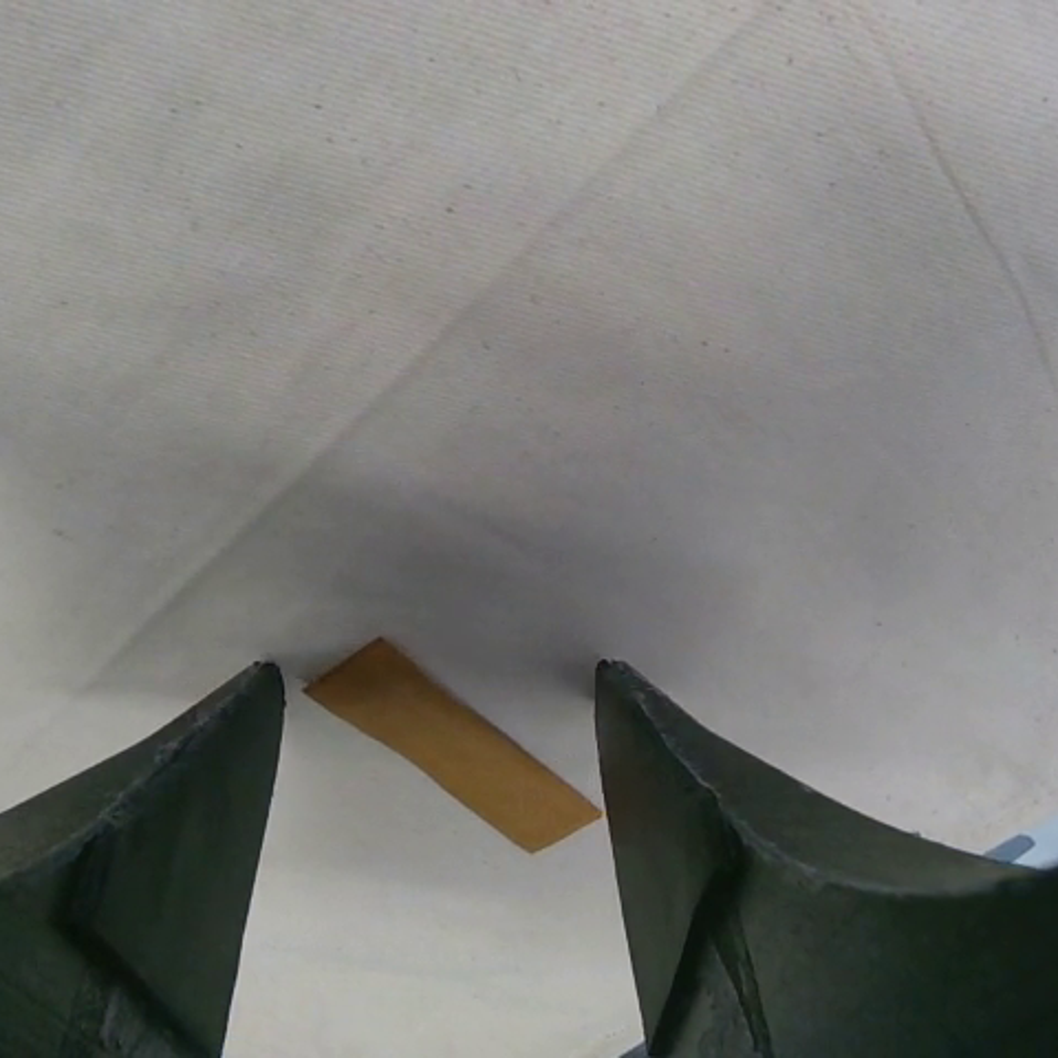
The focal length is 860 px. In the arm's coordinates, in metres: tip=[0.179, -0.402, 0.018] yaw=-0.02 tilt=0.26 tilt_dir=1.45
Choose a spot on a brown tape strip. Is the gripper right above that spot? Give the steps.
Brown tape strip: pixel (375, 688)
Spot straight below the gripper: (438, 671)
Error right in the image: about -0.011 m
Error up in the image: about -0.004 m
Image right, in the arm's axes = (cos(yaw), sin(yaw)) = (cos(-0.02), sin(-0.02)) = (1.000, -0.020)
Image up, in the arm's axes = (-sin(yaw), cos(yaw)) = (0.020, 1.000)
Move = error right * image right + error up * image up = -0.011 * (1.000, -0.020) + (-0.004) * (0.020, 1.000) = (-0.011, -0.004) m
Goal = tip + move = (0.179, -0.402) + (-0.011, -0.004) = (0.168, -0.406) m
Length of the move = sqrt((-0.011)^2 + (-0.004)^2) = 0.012 m
Lined up (within 0.02 m)? 0.012 < 0.02, so yes
